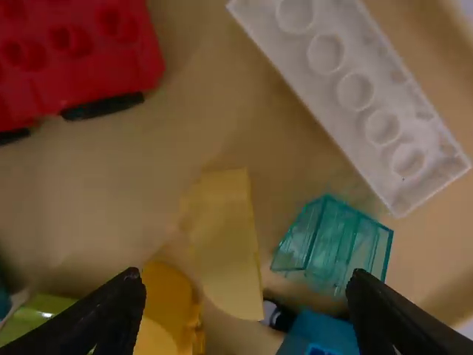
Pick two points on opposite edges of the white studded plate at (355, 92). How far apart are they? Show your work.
Real size ≈ 3.3 cm
Edges: (313, 114), (393, 49)
Size in the image = √((393 - 313)² + (114 - 49)²) = 103 px
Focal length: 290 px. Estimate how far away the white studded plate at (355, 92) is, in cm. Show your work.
Distance = focal length · real size / size in the image = 290 · 3.3 / 103 = 9.3 cm
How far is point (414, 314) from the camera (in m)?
0.064
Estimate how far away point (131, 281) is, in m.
0.081
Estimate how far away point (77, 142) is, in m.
0.119
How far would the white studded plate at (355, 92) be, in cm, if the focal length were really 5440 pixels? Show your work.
Distance = focal length · real size / size in the image = 5440 · 3.3 / 103 = 174.3 cm
